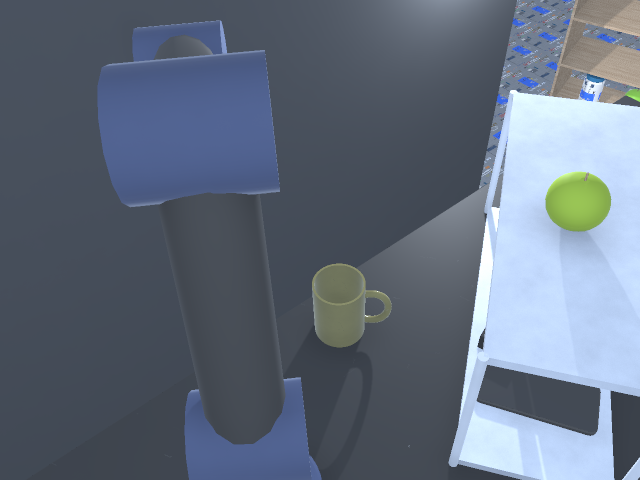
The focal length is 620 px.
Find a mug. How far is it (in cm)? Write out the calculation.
Position in the image: (347, 316)
Endpoints: (314, 278), (363, 327)
Size in pixels = sqrt((363 - 314)**2 + (327 - 278)**2) = 69 px
Actual size ~ 9.9 cm
Distance = focal length * actual size / size in pixels = 620 * 9.9 / 69 = 89.0 cm
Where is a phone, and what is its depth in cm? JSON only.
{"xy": [542, 399], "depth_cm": 79.0}
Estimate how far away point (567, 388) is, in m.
0.80
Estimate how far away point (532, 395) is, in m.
0.79
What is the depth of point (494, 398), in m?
0.79
